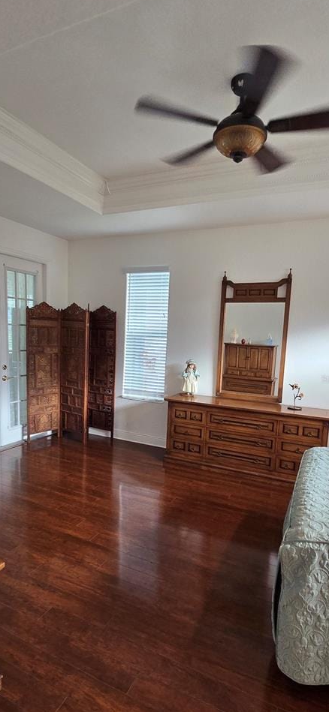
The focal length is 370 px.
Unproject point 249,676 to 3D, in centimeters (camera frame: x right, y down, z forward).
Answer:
(38, 146, 161)

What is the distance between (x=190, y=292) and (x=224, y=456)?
205 centimetres

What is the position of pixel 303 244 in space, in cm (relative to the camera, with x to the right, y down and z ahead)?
(152, -121, 420)

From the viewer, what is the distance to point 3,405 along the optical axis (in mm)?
4565

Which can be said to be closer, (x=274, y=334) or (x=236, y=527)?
(x=236, y=527)

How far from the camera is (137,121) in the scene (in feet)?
9.39

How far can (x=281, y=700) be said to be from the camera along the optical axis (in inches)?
59.4

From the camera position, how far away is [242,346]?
14.5 ft

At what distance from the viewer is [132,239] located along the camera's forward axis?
507 cm

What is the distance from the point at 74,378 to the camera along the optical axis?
16.7 ft

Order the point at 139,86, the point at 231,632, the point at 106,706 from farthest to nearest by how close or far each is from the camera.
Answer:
the point at 139,86 > the point at 231,632 > the point at 106,706

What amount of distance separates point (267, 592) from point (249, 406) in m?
2.11

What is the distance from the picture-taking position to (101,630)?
182cm

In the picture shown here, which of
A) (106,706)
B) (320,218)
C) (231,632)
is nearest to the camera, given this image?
(106,706)

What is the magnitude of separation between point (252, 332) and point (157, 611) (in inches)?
124

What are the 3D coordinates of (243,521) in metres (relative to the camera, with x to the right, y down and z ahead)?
(0.65, 1.38, 3.01)

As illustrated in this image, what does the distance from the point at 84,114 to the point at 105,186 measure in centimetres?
120

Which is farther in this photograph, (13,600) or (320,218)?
(320,218)

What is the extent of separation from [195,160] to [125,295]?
105 inches

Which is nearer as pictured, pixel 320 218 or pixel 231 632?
pixel 231 632

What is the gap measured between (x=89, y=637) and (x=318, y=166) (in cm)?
368

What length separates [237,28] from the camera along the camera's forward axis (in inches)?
80.4

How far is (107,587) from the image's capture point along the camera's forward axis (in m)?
2.13
